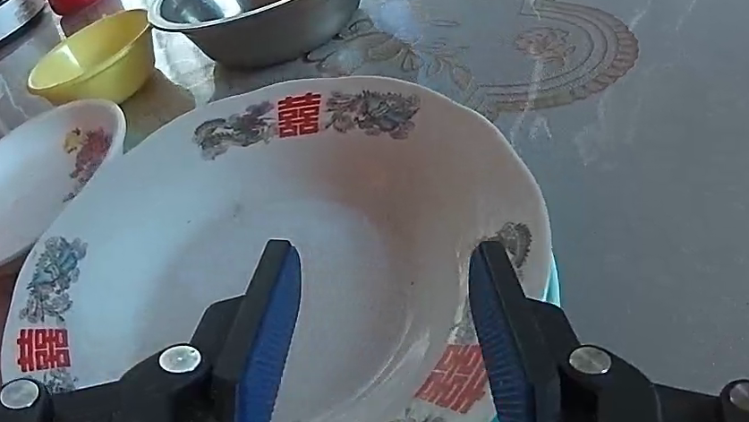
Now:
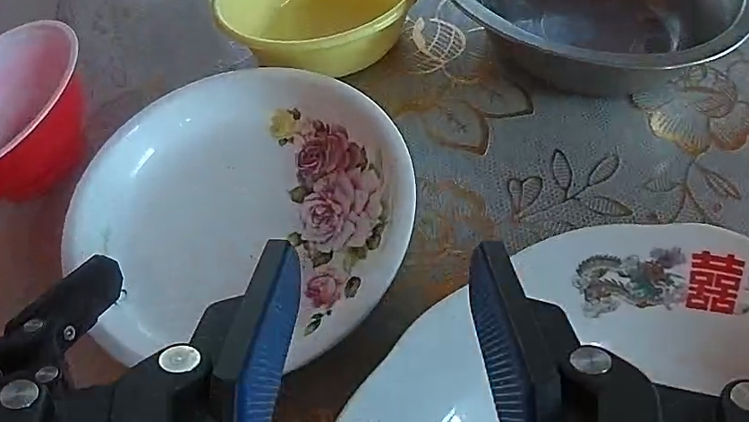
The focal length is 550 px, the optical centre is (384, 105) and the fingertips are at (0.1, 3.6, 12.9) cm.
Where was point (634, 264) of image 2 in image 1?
[235, 119]
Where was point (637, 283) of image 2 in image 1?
[239, 130]
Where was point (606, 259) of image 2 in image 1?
[214, 121]
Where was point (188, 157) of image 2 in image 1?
[12, 175]
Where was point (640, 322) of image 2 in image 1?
[247, 156]
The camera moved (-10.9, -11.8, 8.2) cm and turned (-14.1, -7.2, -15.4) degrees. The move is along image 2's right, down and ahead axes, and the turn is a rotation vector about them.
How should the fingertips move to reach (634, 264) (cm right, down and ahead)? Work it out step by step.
In image 1: (235, 119)
Lens distortion: too large to triangulate
Depth by eye: about 15.8 cm
Right of the camera: about 8.0 cm
Down from the camera: about 5.1 cm
Offset = (right, down, depth) - fingertips = (8.0, 5.1, 15.8) - (0.1, 3.6, 12.9) = (7.9, 1.5, 2.9) cm
Between the fingers? no
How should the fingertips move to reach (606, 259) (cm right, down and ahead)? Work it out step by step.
In image 1: (214, 121)
Lens distortion: large, but it has little effect on this depth
Corrected for the turn = (214, 121) rotated by (14.1, 7.2, 15.4) degrees = (303, -50)
Disparity in y = -50 - 259 = -309 px
Pixels from centre = -50 - 105 = -155 px
Depth = (focal length * move down - pixels from centre * move ahead) / disparity = (550 * (-11.8) - (-155) * 8.2) / (-309) = (-6490 - (-1271)) / (-309) = -5219 / (-309) = 16.9 cm
Right of the camera: about 7.5 cm
Down from the camera: about 5.2 cm
Offset = (right, down, depth) - fingertips = (7.5, 5.2, 16.9) - (0.1, 3.6, 12.9) = (7.4, 1.6, 4.0) cm
Between the fingers? no
